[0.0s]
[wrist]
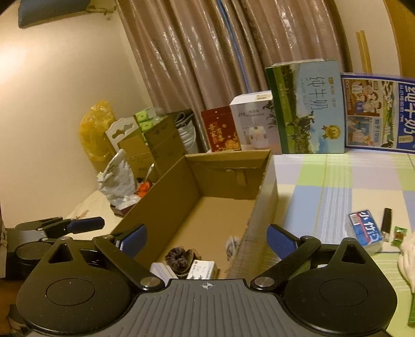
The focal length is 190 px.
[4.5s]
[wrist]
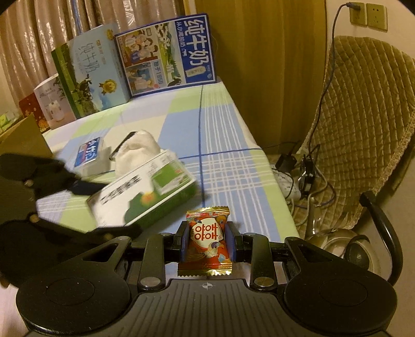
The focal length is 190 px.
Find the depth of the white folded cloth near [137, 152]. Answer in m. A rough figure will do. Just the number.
0.25
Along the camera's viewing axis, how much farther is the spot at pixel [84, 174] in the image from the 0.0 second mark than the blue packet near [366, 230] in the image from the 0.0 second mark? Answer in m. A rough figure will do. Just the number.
1.22
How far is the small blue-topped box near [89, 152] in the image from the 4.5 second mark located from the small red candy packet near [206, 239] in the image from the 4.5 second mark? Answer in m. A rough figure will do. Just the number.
0.28
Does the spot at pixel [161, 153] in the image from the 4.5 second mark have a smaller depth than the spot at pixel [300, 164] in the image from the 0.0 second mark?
Yes.
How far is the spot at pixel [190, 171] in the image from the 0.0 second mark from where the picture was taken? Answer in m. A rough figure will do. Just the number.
0.49
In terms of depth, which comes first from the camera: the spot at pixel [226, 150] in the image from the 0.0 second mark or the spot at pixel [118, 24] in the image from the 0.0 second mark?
spot at pixel [226, 150] in the image from the 0.0 second mark
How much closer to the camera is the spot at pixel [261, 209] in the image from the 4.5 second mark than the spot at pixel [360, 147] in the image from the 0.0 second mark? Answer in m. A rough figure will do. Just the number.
0.25
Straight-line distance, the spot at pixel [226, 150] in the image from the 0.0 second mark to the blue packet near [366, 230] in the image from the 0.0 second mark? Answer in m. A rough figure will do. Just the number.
0.52
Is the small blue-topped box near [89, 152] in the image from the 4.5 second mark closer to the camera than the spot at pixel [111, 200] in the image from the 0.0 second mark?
Yes.
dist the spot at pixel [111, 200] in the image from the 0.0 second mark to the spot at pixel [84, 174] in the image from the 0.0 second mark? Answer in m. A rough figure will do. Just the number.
0.61
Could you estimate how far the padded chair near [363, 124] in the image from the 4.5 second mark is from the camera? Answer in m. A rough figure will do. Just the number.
0.42
